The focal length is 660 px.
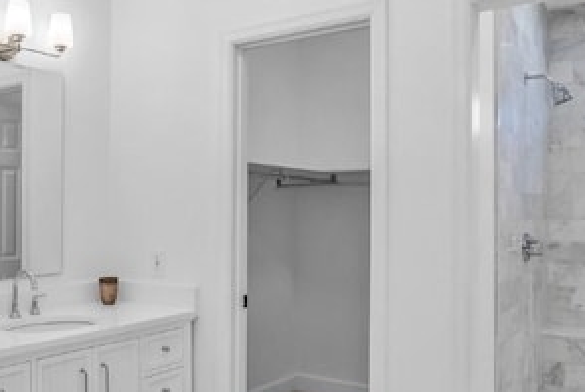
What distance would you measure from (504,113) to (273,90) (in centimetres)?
135

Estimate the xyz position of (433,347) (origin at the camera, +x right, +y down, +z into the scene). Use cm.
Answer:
(48, 53, 235)

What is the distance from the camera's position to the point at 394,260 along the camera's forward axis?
2439mm

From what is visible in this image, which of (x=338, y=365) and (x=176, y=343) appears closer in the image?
(x=176, y=343)

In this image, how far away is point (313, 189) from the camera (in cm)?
461

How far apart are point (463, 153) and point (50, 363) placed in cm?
161

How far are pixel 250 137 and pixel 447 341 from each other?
6.29 ft

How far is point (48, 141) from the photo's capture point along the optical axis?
2861 mm

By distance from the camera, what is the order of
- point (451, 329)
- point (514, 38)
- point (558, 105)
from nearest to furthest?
point (451, 329) < point (514, 38) < point (558, 105)

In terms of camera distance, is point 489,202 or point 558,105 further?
point 558,105

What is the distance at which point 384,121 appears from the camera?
8.11 ft

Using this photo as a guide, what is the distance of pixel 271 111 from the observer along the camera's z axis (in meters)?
4.06

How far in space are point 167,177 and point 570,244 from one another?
267 centimetres

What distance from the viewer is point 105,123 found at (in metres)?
3.17

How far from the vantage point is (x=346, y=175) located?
4392 mm

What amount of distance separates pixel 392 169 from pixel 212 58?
979mm

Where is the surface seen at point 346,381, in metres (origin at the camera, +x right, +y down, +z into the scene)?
(0.35, 1.25, 4.47)

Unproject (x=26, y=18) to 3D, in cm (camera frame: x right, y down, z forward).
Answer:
(-111, -74, 264)

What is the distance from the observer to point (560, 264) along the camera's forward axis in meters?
4.37

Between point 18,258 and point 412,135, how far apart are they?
170cm

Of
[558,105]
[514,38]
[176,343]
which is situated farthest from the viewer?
[558,105]

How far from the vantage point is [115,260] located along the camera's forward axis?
314 cm

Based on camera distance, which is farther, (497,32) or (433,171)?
(497,32)
